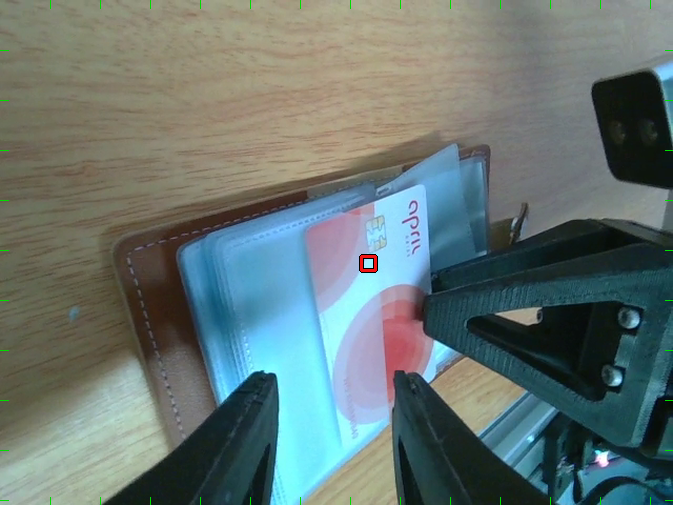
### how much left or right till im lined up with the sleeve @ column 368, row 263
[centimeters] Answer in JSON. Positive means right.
{"right_cm": 1}

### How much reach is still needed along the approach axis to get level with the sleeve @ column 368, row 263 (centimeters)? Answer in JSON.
{"result_cm": 5}

